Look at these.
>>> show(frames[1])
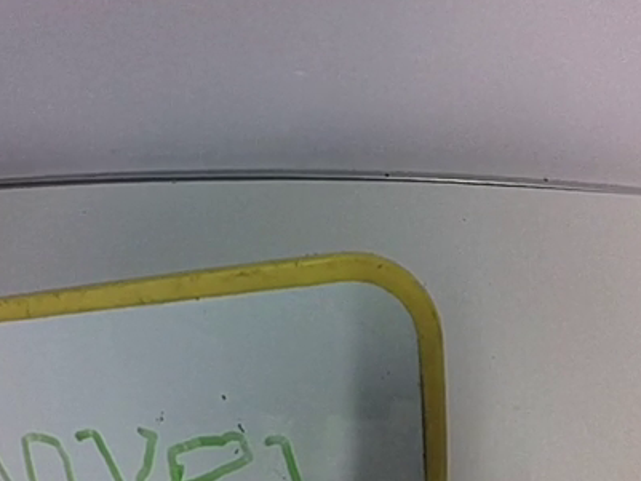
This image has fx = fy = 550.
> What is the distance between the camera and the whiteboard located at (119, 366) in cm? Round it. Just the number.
13
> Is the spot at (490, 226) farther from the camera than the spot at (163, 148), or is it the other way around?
spot at (163, 148)
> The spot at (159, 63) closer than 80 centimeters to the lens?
yes
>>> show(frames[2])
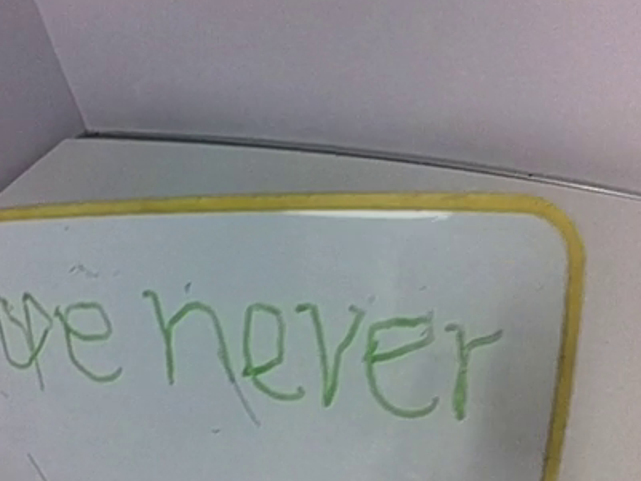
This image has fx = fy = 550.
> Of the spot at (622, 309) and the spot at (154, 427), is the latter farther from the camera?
no
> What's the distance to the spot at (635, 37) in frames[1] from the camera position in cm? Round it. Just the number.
40
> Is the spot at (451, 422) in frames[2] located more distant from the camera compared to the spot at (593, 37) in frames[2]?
no
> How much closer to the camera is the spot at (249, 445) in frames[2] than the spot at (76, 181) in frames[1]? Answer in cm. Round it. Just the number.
41
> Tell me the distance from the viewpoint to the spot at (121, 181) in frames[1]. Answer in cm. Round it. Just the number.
58
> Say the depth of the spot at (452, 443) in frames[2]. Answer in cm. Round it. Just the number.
18
